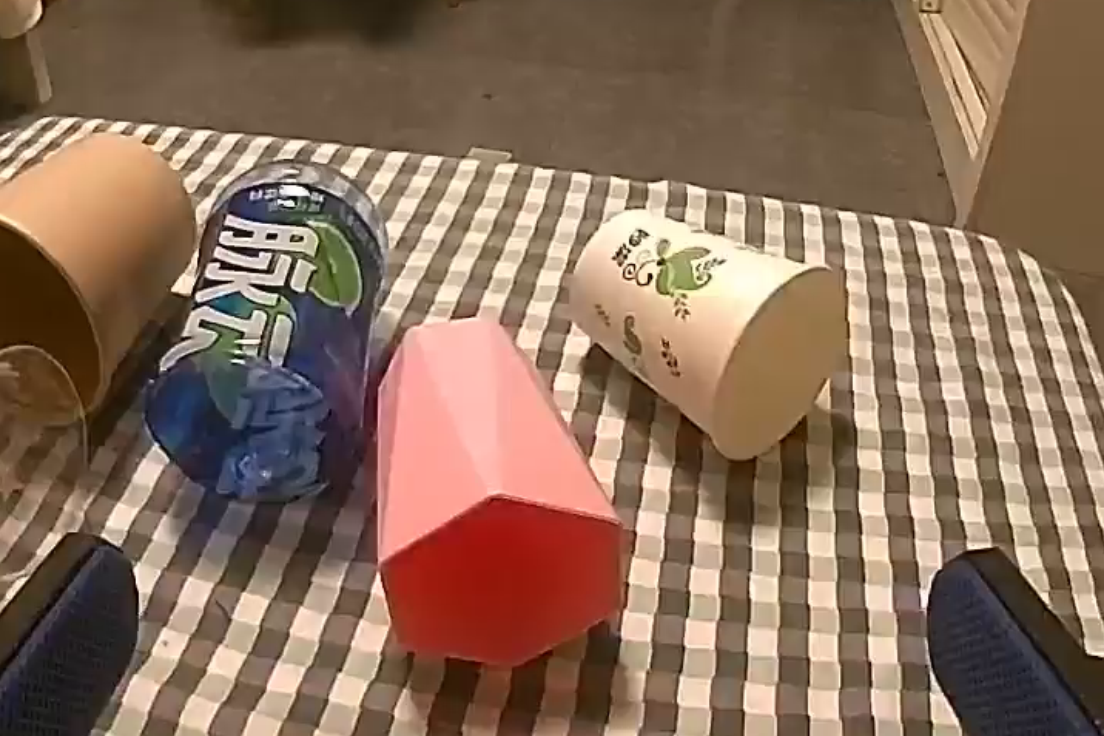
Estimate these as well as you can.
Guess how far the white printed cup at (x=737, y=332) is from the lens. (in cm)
~29.0 cm
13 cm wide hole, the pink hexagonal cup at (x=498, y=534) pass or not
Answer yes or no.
yes
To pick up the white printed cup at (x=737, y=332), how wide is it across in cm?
~5.9 cm
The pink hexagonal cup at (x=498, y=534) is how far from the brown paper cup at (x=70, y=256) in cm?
~17.1 cm
